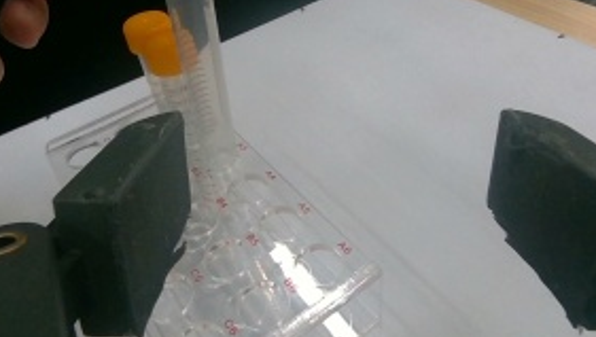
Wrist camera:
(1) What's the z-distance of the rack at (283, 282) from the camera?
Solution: 163 millimeters
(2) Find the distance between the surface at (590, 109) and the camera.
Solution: 308 millimeters
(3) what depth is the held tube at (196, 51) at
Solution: 167 millimeters
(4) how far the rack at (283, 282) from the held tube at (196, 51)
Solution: 88 millimeters
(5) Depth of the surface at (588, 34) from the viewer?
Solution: 404 millimeters
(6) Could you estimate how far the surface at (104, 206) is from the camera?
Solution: 69 millimeters
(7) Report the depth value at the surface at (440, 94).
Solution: 336 millimeters
